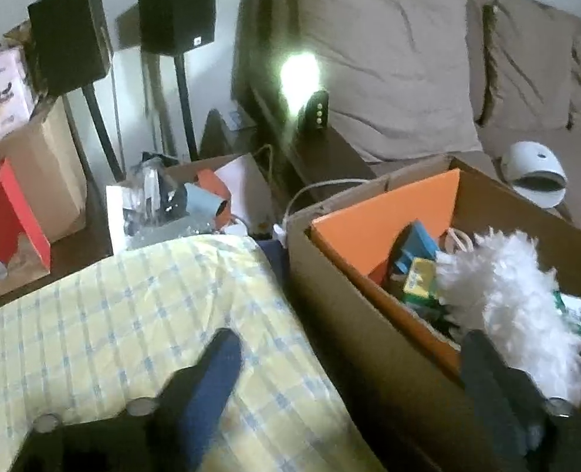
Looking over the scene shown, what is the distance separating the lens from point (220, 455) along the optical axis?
0.752ft

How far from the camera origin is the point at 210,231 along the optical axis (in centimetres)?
61.1

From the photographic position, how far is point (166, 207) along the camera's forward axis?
0.664 m

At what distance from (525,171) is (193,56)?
37.38 inches

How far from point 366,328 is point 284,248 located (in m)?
0.169

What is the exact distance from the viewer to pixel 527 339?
0.609 ft

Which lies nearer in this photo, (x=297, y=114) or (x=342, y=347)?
(x=342, y=347)

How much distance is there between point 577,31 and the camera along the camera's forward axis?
1.015 meters

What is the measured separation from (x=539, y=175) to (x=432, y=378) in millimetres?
732

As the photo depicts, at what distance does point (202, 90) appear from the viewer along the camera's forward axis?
1014 mm

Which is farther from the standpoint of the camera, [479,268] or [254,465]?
[479,268]

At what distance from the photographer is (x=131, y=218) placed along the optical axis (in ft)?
2.138

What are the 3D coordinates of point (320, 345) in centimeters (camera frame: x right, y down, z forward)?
(2.7, 10.7, 34.3)

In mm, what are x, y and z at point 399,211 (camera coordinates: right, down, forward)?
(120, -28, 386)

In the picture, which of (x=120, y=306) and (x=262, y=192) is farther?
(x=262, y=192)

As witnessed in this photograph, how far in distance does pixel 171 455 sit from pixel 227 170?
2.457 feet

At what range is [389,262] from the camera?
15.72 inches

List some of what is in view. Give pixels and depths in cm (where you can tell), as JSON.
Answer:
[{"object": "white fluffy duster", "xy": [517, 297], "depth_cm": 21.9}, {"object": "brown sofa", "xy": [475, 85]}, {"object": "small yellow-green box", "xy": [423, 282], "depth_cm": 32.0}, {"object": "cardboard box", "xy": [382, 326], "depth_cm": 25.1}, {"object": "yellow checked cloth", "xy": [129, 350], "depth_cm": 30.0}]
